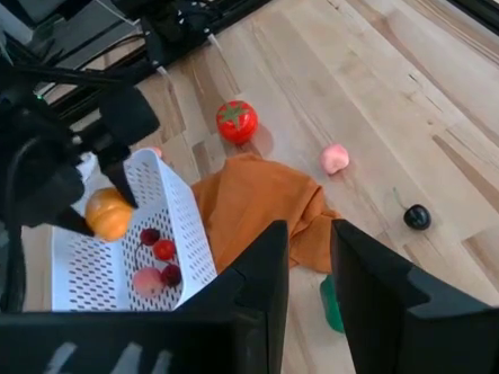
- TCP lateral offset to the red tomato at [238, 119]: left 6 cm
- lateral correction for the red cherry at [172, 283]: left 13 cm
- tool tip to the orange toy fruit at [109, 211]: 29 cm
- in-plane offset from the tool axis to the white perforated plastic container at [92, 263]: left 23 cm and down 20 cm
